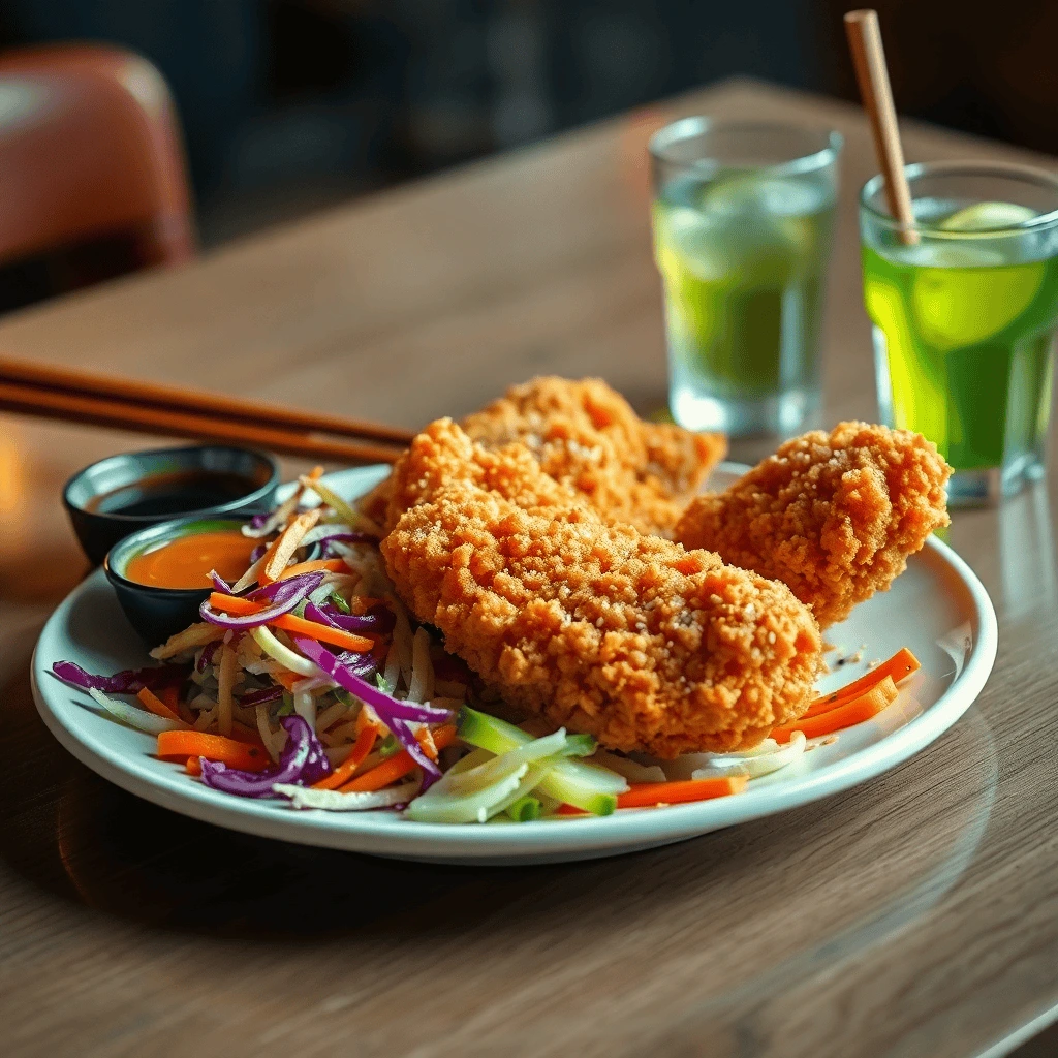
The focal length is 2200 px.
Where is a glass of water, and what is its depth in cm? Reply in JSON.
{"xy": [742, 270], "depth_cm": 84.1}
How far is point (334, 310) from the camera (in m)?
0.999
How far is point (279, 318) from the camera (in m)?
0.994
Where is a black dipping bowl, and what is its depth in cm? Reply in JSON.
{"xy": [179, 501], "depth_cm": 77.1}
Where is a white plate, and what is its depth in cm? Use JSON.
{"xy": [832, 768], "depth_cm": 57.9}
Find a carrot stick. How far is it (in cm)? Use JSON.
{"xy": [292, 623], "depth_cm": 63.3}
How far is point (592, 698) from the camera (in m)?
0.598
